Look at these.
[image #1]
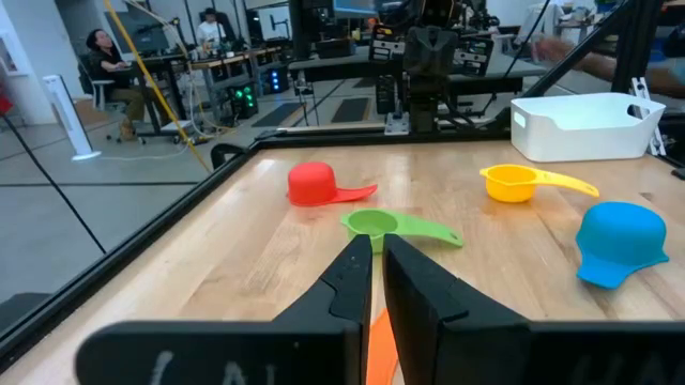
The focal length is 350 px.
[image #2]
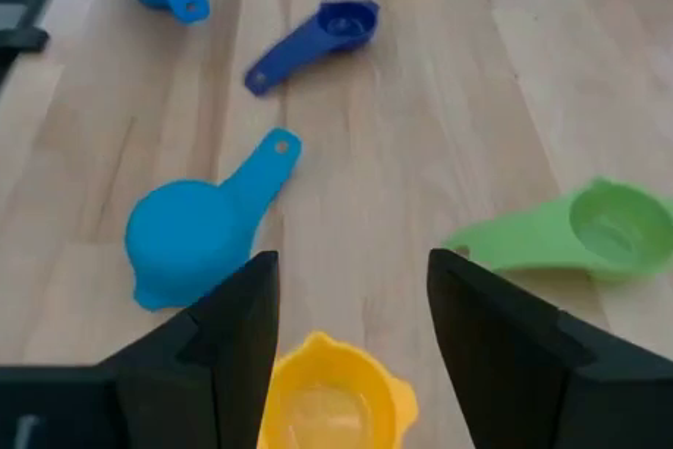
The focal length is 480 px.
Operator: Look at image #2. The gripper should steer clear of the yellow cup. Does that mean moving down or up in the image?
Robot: Up
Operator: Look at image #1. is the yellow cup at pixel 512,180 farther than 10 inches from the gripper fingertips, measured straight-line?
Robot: Yep
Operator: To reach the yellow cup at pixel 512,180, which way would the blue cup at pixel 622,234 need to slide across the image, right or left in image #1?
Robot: Left
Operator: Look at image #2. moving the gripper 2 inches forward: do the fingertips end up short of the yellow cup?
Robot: Yep
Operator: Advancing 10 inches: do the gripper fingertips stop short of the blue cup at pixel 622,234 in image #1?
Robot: Nope
